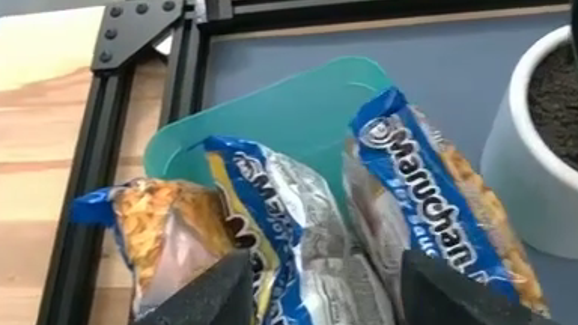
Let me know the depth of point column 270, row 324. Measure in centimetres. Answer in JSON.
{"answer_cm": 15.5}
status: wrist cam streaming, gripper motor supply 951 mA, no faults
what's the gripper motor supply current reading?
The gripper motor supply is at 951 mA.
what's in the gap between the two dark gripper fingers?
a Maruchan packet
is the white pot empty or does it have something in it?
filled with dark soil
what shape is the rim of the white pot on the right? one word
round
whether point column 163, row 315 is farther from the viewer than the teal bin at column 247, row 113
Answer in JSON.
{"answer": false}
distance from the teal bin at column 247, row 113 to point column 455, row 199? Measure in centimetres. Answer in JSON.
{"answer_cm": 12.2}
